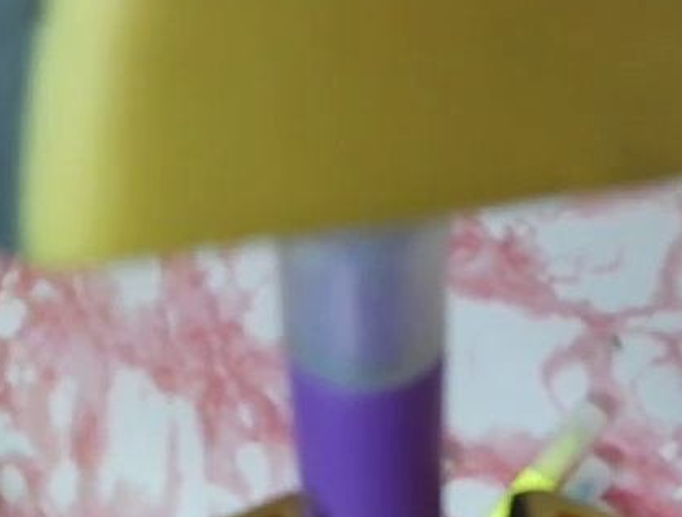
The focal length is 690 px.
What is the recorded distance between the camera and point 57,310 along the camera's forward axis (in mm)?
447

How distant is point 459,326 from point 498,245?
0.146 feet

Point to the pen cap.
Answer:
[363, 302]

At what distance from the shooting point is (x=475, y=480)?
10.85 inches

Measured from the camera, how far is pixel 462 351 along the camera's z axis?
0.308 metres

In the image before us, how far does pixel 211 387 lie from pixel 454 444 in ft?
0.455

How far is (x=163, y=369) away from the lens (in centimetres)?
38.0

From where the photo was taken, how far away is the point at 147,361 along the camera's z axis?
0.388 m

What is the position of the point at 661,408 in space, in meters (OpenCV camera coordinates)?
(0.129, 0.065, 0.253)

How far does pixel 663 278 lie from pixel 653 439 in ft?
0.244

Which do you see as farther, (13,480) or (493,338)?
(13,480)

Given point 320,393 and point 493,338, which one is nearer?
point 320,393

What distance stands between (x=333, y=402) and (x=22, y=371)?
1.481 feet

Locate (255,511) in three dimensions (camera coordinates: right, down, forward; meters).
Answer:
(-0.012, 0.034, 0.086)

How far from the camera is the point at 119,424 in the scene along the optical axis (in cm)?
37.5

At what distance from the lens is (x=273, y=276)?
0.376m

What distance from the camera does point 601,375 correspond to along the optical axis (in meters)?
0.271

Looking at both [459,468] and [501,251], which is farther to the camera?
[501,251]
